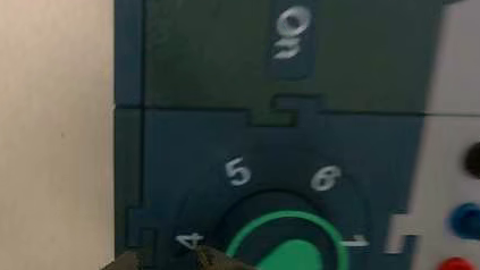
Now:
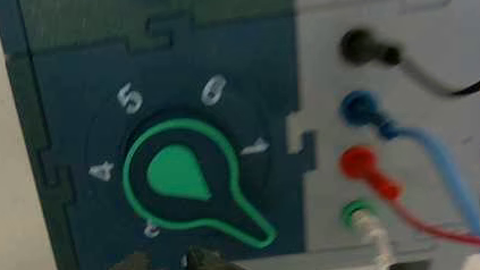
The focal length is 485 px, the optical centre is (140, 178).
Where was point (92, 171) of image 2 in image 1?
[179, 239]
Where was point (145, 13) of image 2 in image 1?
[275, 88]
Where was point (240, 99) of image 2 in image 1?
[349, 191]
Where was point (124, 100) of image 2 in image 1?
[231, 172]
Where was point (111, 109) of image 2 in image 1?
[215, 179]
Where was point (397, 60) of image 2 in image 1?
out of view
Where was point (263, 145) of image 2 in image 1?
[363, 242]
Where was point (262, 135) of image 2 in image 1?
[364, 231]
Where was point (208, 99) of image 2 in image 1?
[317, 185]
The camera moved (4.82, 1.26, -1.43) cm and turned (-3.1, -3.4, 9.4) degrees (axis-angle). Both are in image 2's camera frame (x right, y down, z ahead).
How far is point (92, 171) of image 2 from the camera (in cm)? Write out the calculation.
In image 1: (179, 239)
Lens distortion: small
Corrected for the turn = (179, 239) rotated by (3.1, 3.4, -9.4) degrees = (215, 203)
Parallax in x = 215 - 92 = 123 px
Pixels from centre = 215 - 140 = 75 px
Depth = (focal length * move right - pixels from centre * move ahead) / parallax = (485 * 4.82 - 75 * (-1.43)) / 123 = (2337.7 - (-107.25)) / 123 = 2444.95 / 123 = 19.9 cm
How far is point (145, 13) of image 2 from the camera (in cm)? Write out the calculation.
In image 1: (275, 88)
Lens distortion: small
Corrected for the turn = (275, 88) rotated by (3.1, 3.4, -9.4) degrees = (289, 35)
Parallax in x = 289 - 145 = 144 px
Pixels from centre = 289 - 140 = 149 px
Depth = (focal length * move right - pixels from centre * move ahead) / parallax = (485 * 4.82 - 149 * (-1.43)) / 144 = (2337.7 - (-213.07)) / 144 = 2550.77 / 144 = 17.7 cm
